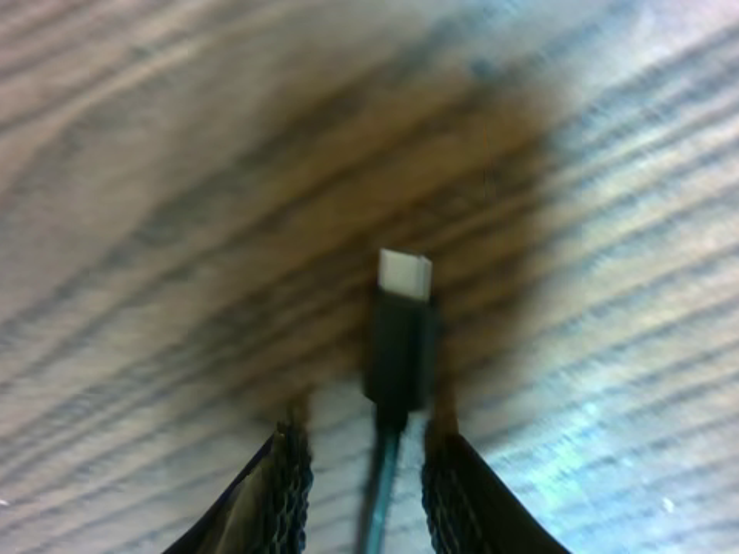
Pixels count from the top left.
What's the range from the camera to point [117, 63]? 80 millimetres.
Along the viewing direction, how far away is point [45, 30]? 79 millimetres.
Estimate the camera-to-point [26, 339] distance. 98 millimetres.
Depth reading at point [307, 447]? 99 millimetres.
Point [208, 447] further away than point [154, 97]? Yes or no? Yes.
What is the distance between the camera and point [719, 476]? 91 millimetres.
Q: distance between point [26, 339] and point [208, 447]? 41 millimetres.
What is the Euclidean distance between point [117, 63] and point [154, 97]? 7 millimetres.
